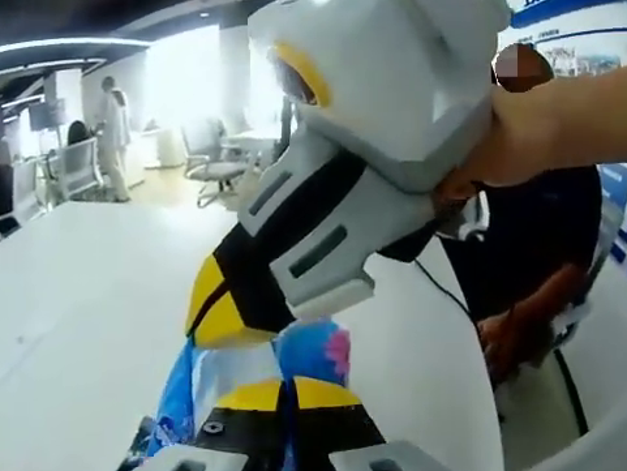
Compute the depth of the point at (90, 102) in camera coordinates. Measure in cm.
379.4 centimeters
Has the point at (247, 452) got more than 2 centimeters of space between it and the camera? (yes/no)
yes
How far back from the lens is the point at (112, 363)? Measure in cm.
21.8 centimeters
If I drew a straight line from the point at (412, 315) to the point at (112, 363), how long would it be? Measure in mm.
368 millimeters
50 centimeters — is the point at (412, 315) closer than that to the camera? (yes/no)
yes
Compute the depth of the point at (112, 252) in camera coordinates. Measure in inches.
16.5 inches
